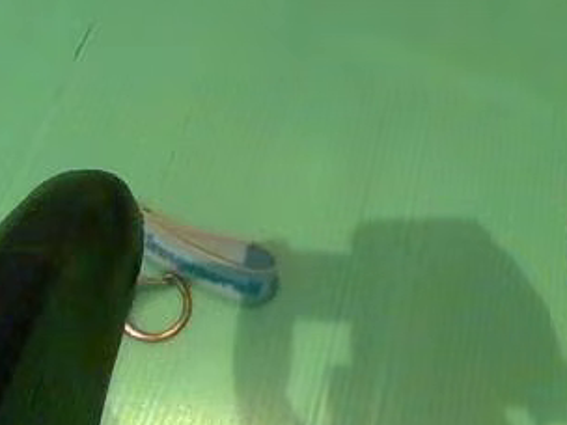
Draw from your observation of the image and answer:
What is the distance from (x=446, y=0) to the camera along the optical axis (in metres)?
0.308

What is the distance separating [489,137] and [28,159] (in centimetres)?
16.6

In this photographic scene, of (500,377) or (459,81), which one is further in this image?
(459,81)

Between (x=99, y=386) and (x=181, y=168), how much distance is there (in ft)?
0.582

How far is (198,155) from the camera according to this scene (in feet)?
0.873

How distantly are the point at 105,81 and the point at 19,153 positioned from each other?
42 mm

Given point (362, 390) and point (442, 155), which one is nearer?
point (362, 390)

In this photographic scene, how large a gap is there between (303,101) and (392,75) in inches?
1.48

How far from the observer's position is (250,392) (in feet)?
0.750

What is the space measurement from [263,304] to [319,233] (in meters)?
0.031

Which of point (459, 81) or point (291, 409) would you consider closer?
point (291, 409)

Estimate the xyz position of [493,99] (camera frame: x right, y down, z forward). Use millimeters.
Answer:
(81, -43, 284)

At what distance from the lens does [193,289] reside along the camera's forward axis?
24.1 cm

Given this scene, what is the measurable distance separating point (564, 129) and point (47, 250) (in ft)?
0.789

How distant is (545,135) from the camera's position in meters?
0.276

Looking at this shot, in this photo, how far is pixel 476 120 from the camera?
0.278 meters

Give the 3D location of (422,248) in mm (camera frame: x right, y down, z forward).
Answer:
(47, 12, 253)

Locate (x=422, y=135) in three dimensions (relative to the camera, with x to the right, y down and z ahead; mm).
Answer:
(51, -29, 274)

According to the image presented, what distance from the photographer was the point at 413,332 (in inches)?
9.41

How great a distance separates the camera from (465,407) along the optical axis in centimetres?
22.9

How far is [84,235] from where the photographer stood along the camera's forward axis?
0.086 metres
